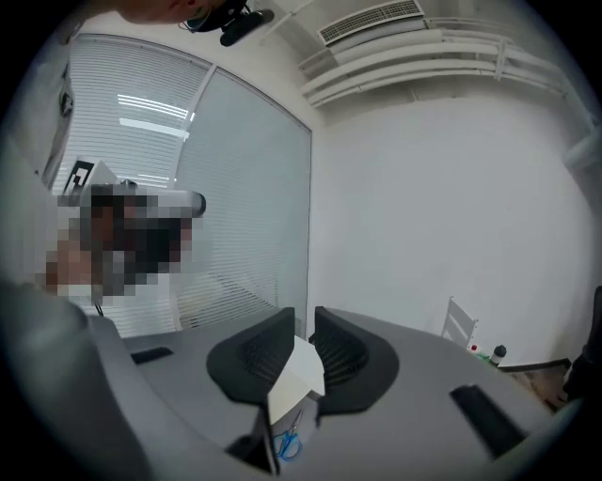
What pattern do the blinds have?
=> Striped
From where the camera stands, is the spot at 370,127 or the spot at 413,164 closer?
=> the spot at 413,164
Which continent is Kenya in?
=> Kenya is in Africa.
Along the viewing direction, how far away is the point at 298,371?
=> approximately 388 mm
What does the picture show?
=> A fisheye view from a gripper with black jaws over a grey surface, with blue scissors and pale paper near the jaws, in a white room with a glass partition.
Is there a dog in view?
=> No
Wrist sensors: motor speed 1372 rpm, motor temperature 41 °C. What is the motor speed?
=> 1372 rpm
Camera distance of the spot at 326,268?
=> approximately 1443 mm
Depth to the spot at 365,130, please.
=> approximately 1201 mm
